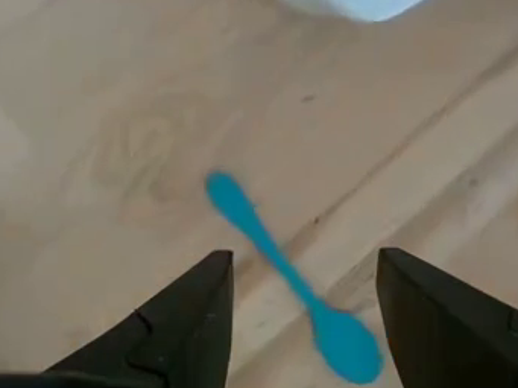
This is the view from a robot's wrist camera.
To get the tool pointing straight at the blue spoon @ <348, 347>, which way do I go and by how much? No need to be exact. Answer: Correction is 5 cm right and 17 cm down.
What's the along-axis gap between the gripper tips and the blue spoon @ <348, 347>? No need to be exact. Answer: That'd be 18 cm.
